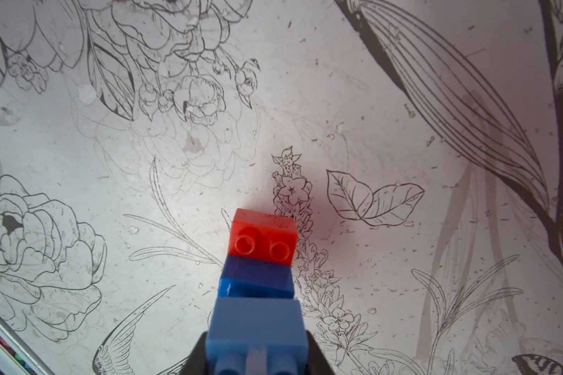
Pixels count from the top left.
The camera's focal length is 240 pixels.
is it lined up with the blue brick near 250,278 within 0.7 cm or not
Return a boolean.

False

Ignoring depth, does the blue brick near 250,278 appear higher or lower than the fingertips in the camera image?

Higher

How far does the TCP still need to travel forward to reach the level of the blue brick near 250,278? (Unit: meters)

0.017

